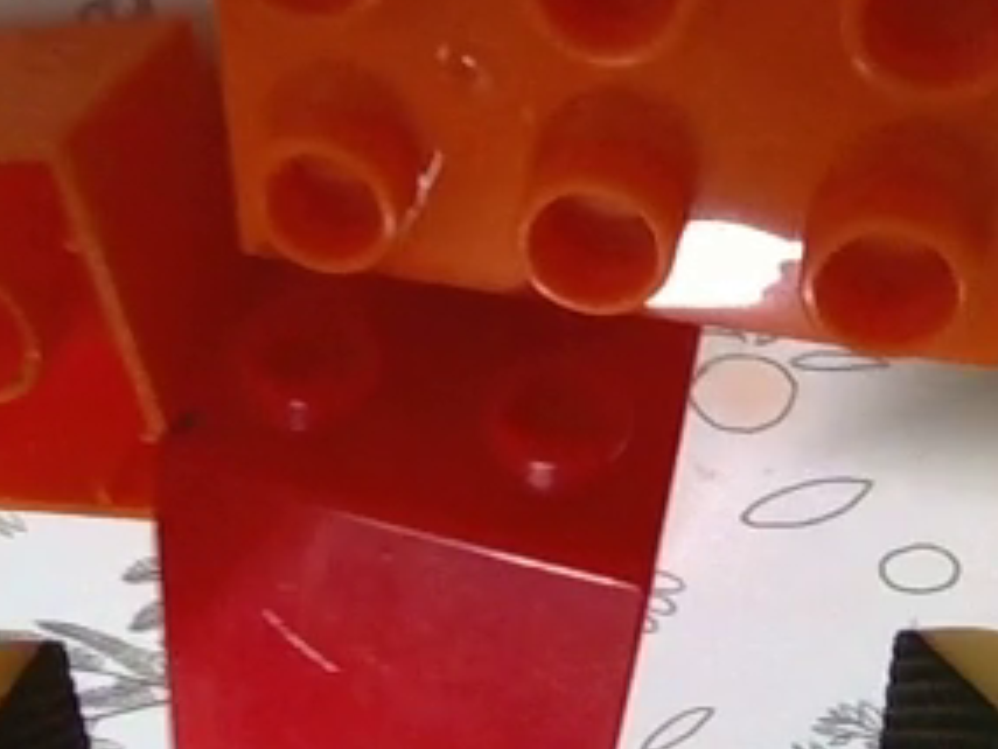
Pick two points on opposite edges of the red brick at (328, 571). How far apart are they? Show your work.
Actual size ≈ 3.2 cm
Endpoints: (159, 539), (641, 631)
Size in pixels = √((641 - 159)² + (631 - 539)²) = 491 px
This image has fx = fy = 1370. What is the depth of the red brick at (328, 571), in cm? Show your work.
Depth = focal length × actual size / size in pixels = 1370 × 3.2 / 491 = 8.9 cm
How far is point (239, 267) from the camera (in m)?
0.10
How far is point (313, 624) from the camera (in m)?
0.09
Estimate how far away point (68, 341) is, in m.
0.10
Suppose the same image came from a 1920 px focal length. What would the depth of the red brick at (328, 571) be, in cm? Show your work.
Depth = focal length × actual size / size in pixels = 1920 × 3.2 / 491 = 12.5 cm
